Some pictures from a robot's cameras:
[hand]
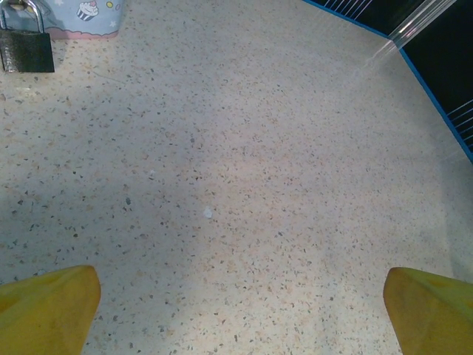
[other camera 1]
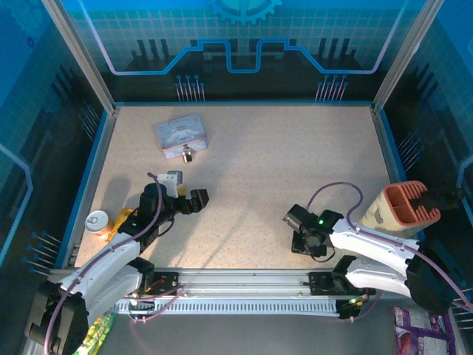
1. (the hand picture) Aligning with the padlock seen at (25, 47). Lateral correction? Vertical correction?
6.1 inches left and 2.5 inches up
